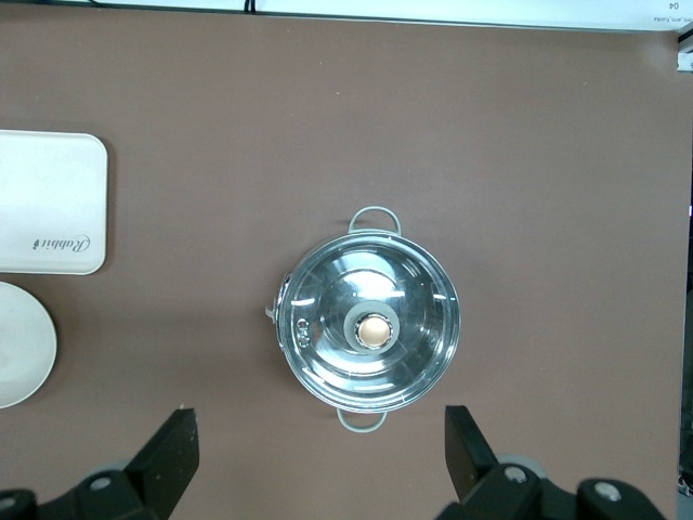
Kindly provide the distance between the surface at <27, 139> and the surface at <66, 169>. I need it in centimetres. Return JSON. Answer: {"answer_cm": 7.4}
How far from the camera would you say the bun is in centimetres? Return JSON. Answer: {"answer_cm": null}
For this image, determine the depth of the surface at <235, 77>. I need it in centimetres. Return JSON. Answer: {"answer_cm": 66.3}
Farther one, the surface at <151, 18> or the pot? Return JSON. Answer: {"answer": "surface at <151, 18>"}
